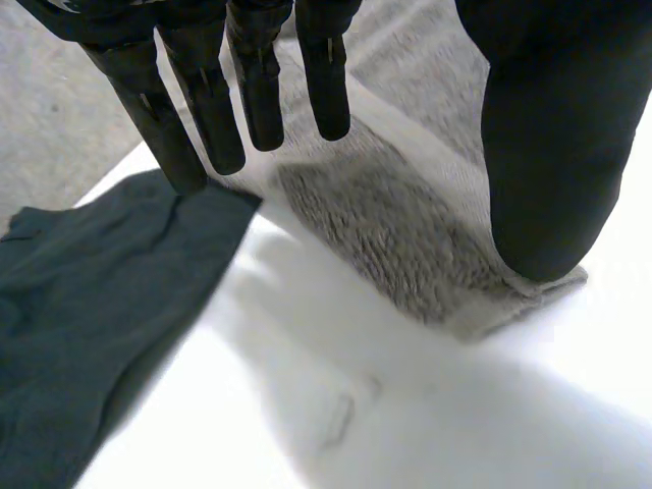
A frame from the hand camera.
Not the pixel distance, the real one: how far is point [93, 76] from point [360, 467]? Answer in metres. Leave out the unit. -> 0.621
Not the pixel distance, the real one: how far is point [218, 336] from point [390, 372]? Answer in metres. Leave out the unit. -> 0.081
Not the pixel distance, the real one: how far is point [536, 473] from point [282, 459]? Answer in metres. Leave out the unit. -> 0.066
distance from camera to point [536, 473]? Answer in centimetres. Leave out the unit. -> 8.6
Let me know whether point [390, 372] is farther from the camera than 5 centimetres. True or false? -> true
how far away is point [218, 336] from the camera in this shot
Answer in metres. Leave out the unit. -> 0.166
